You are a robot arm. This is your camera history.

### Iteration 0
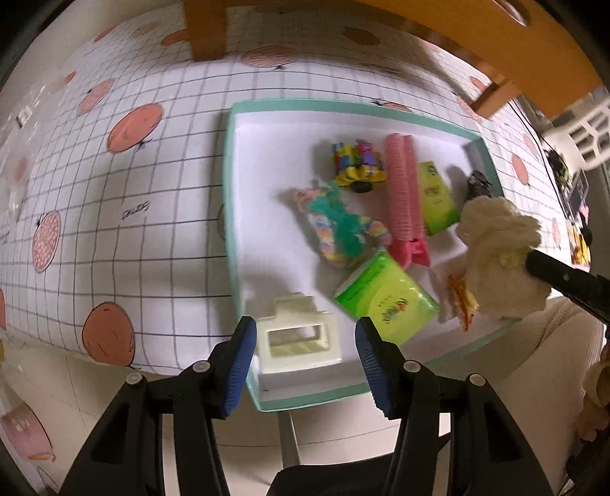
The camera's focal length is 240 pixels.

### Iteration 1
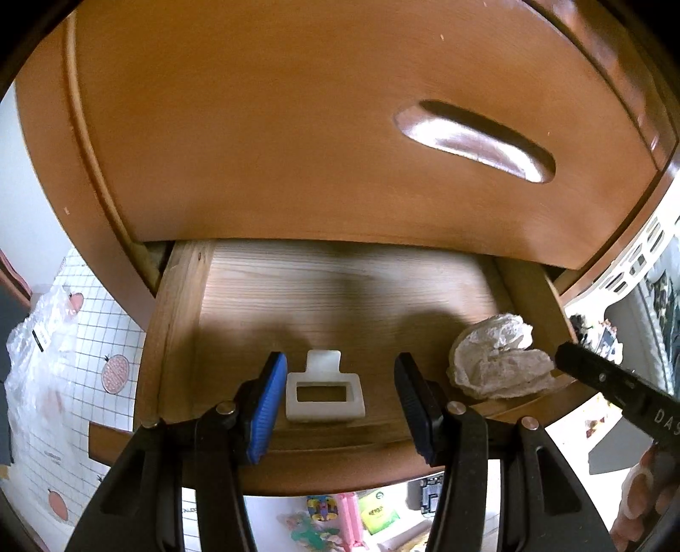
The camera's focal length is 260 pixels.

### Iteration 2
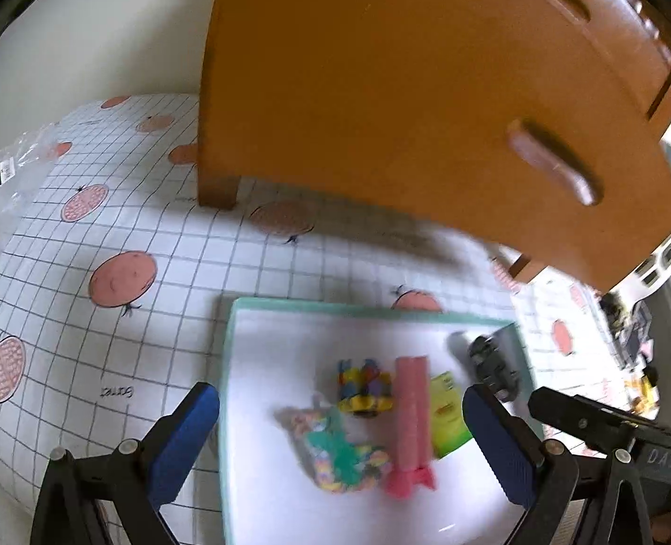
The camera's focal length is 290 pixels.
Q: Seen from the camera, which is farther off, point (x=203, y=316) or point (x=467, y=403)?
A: Point (x=203, y=316).
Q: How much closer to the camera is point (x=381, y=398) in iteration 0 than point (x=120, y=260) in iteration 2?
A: 0.13 m.
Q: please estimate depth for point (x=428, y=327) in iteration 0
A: Approx. 0.19 m.
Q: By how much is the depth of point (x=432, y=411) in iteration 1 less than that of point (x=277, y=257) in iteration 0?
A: 0.09 m.
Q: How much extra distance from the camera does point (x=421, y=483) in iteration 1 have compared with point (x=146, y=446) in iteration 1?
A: Approx. 0.26 m.
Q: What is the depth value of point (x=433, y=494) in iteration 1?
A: Approx. 0.29 m.
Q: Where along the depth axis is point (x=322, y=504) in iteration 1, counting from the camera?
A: Approx. 0.26 m.
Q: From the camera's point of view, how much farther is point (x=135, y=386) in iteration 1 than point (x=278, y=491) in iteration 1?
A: Approx. 0.21 m.
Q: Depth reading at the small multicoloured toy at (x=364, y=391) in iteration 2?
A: Approx. 0.19 m.
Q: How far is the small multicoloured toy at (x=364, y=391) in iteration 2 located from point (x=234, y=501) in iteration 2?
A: Approx. 0.12 m.
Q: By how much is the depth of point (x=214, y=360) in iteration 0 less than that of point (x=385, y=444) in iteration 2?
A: 0.11 m.
